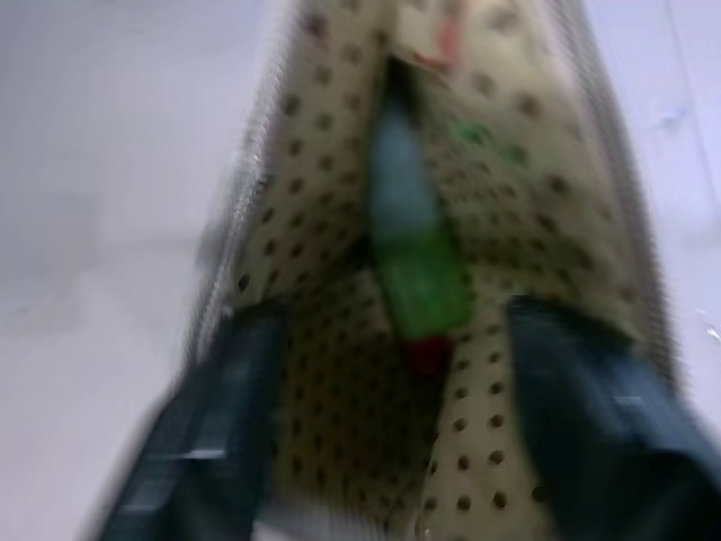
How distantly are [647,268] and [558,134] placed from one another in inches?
1.11

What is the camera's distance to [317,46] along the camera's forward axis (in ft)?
0.290

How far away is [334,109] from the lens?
100mm

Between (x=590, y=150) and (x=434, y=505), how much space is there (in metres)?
0.091

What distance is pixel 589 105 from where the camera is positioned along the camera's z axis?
7.5 centimetres

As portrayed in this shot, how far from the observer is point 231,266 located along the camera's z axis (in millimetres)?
86

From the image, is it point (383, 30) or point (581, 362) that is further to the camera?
point (383, 30)

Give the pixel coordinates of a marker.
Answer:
(412,247)

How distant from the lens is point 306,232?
0.118m

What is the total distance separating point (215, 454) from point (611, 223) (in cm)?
7.4

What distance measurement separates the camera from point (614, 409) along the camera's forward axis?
63 millimetres

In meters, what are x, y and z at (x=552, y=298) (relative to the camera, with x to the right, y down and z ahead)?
(0.044, 0.006, 0.099)

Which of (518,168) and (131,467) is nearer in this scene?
(131,467)

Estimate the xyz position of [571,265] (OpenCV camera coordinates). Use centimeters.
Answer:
(4.4, -0.1, 9.0)

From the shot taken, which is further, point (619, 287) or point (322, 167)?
point (322, 167)

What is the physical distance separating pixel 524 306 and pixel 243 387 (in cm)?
6.0

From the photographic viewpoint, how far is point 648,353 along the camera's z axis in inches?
2.89

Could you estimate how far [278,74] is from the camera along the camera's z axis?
0.278ft
